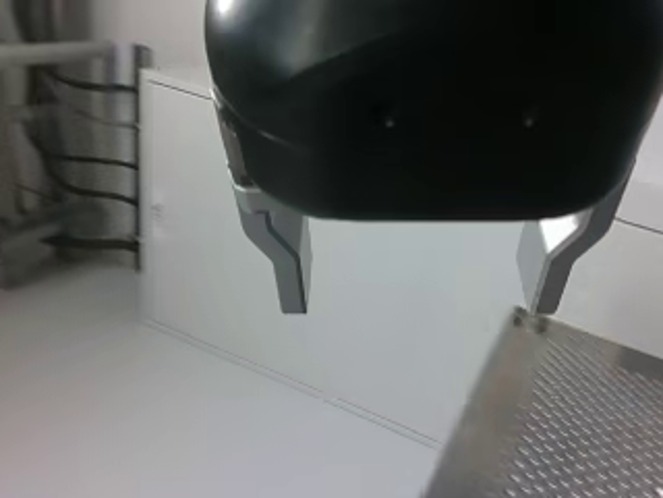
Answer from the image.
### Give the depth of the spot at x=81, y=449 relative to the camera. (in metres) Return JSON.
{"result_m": 1.37}

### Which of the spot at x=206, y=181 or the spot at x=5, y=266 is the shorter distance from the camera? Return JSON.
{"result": "spot at x=206, y=181"}

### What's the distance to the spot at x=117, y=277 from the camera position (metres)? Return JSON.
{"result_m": 2.02}

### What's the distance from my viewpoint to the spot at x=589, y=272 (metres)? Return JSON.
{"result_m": 1.20}

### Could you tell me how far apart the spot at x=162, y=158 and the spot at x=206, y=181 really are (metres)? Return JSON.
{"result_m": 0.13}

